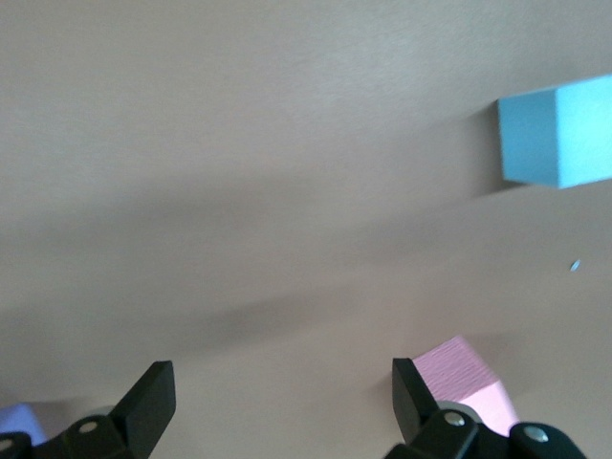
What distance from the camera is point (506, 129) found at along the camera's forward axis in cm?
26.0

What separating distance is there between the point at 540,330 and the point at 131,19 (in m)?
0.387

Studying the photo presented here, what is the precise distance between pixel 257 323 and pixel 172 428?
0.400ft

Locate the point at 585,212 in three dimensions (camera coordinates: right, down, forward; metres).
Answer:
(0.217, -0.014, 0.287)

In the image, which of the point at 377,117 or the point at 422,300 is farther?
the point at 422,300

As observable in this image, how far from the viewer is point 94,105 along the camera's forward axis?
0.244m

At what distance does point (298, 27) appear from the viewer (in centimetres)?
24.0

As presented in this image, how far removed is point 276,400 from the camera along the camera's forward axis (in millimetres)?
311

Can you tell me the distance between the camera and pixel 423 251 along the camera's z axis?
0.937ft

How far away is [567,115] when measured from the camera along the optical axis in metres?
0.212

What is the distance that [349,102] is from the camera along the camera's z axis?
25.4cm

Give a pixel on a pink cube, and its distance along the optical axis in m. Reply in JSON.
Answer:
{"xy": [469, 378], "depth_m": 0.271}

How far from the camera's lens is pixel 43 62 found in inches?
9.26

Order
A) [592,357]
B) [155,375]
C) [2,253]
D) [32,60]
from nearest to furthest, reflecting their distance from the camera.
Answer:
[155,375] < [32,60] < [2,253] < [592,357]

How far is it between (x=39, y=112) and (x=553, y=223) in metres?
0.379

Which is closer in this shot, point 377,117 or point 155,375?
point 155,375

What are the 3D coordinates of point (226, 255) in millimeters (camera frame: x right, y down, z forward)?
(-61, 18, 276)

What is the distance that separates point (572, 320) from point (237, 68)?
0.334 meters
